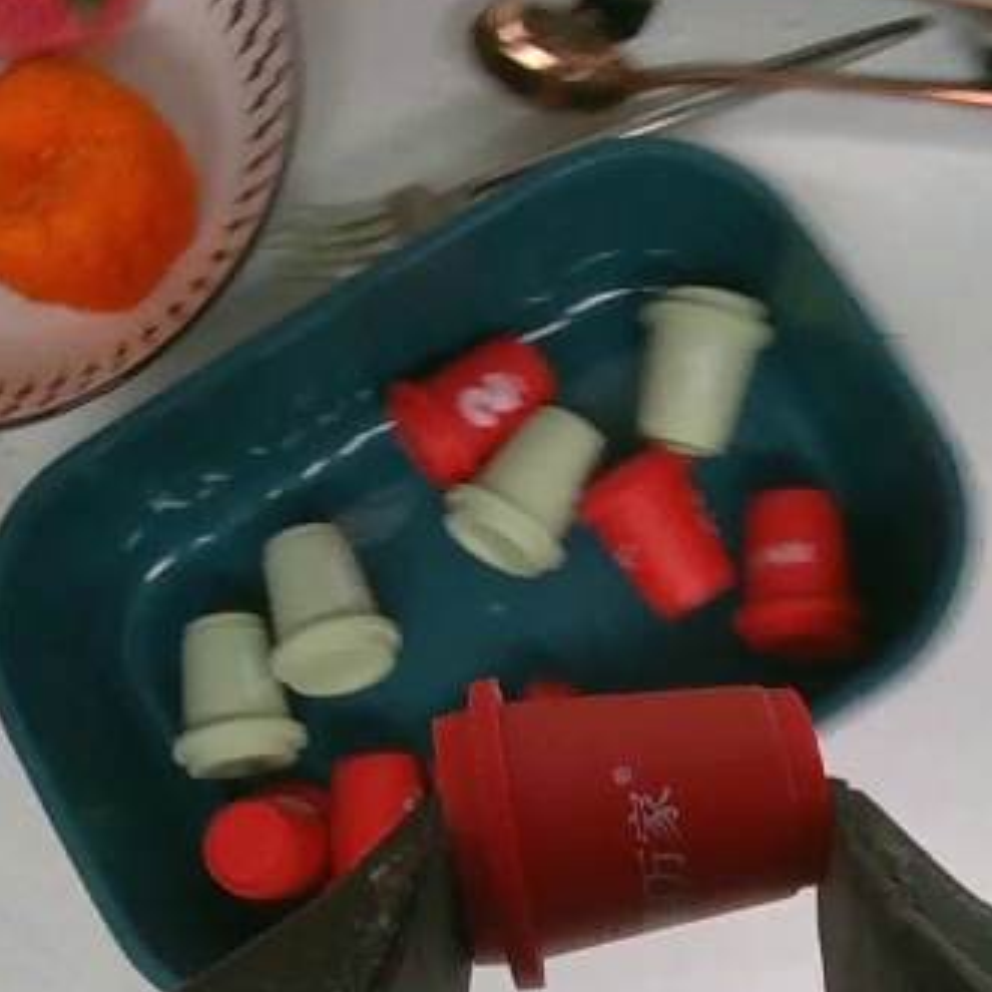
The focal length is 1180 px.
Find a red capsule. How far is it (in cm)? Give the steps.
Location: (647, 792)
Edges: (453, 848), (822, 764)
Size in pixels = sqrt((822 - 453)**2 + (848 - 764)**2) = 378 px
Real size ~ 4.3 cm
Depth = focal length * real size / size in pixels = 1180 * 4.3 / 378 = 13.4 cm
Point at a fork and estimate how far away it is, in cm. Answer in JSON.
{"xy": [813, 64], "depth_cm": 37.5}
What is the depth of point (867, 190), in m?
0.370
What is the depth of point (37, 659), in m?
0.319
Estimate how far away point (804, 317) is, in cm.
32.4
